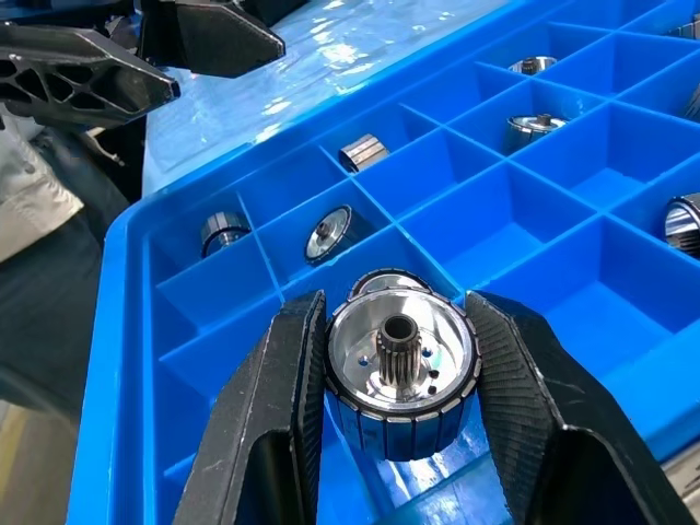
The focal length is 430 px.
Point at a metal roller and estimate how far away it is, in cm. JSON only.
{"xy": [403, 365], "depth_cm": 8.2}
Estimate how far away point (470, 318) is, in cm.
9.4
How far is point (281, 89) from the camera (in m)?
0.477
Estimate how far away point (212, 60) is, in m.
0.165
